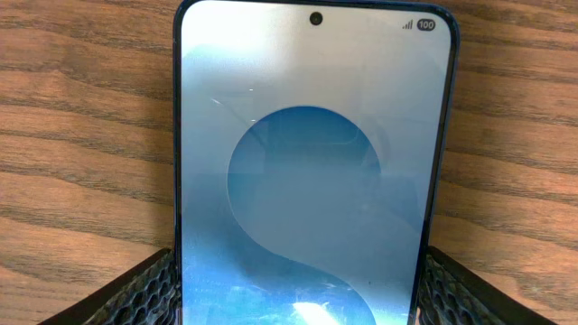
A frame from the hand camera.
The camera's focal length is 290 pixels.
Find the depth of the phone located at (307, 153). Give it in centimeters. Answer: 7.9 cm
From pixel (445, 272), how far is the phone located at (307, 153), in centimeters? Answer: 4.8 cm
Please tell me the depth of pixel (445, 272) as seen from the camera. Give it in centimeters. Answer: 7.6 cm
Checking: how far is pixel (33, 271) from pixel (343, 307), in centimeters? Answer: 10.3 cm
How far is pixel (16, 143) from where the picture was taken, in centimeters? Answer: 8.9 cm
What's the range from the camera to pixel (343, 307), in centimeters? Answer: 8.9 cm
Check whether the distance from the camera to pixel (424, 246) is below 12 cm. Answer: Yes
